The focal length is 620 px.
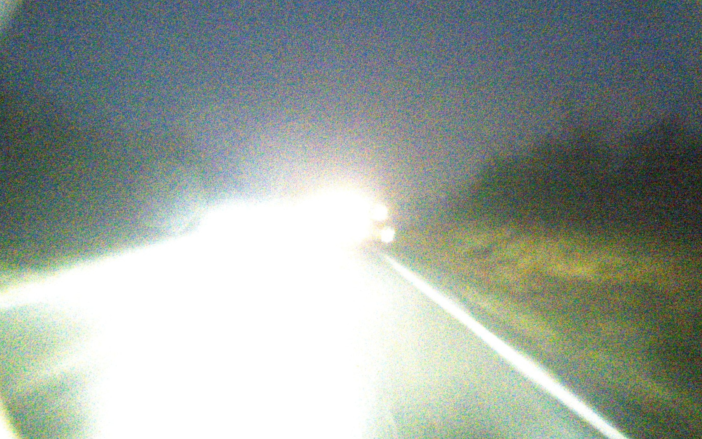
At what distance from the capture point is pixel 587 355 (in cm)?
748

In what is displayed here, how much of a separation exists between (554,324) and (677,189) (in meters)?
6.26

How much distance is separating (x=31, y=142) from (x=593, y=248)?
22853 mm

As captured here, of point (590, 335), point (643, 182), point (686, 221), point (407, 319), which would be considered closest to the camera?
point (590, 335)

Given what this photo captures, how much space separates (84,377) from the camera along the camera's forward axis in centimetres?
588

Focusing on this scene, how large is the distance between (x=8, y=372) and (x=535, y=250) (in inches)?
705

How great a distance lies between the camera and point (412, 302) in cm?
1173

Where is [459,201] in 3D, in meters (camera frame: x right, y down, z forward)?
(6.60, -1.08, 37.48)

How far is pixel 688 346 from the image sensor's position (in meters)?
8.95

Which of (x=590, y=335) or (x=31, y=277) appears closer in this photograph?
(x=590, y=335)

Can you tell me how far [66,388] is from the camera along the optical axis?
5.55m

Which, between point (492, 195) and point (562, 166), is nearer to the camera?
point (562, 166)

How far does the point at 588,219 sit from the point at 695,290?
870 centimetres

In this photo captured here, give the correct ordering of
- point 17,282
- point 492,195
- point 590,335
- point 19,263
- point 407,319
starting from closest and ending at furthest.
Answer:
point 590,335 < point 407,319 < point 17,282 < point 19,263 < point 492,195

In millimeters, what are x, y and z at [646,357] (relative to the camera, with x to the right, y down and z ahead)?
(3718, 1656, 7698)

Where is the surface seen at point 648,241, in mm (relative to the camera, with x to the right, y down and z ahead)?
(7252, 504, 14922)

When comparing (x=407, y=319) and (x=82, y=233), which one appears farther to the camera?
(x=82, y=233)

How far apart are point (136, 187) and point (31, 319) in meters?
25.1

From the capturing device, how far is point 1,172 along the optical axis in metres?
21.1

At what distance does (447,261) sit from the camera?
28.1 m

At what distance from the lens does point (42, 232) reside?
69.5 ft

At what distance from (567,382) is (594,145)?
1750 centimetres

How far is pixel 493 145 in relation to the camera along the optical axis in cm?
2936
